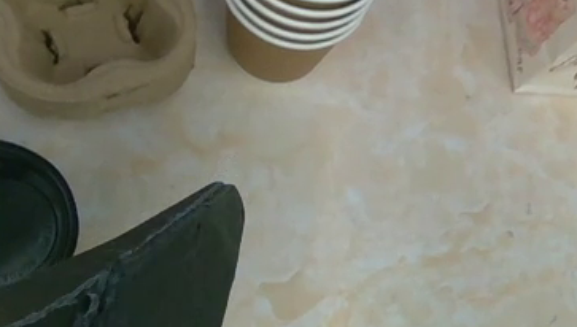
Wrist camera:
How far off is the point at (x=328, y=24) from whoever took this picture?
0.376 m
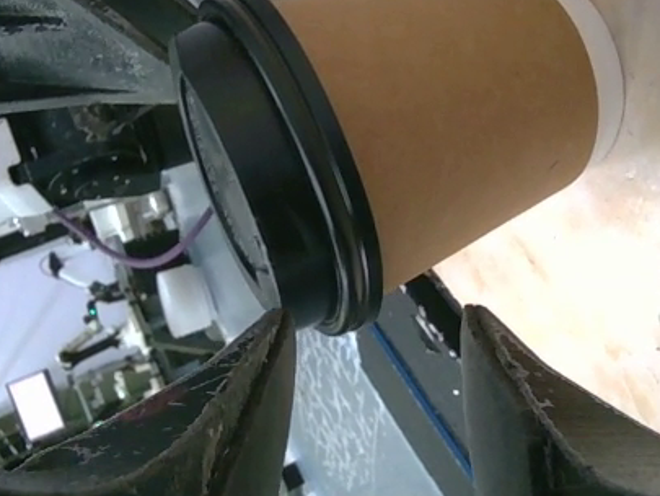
How far off is the point at (x=108, y=351) from whoever took this picture?
3.347 m
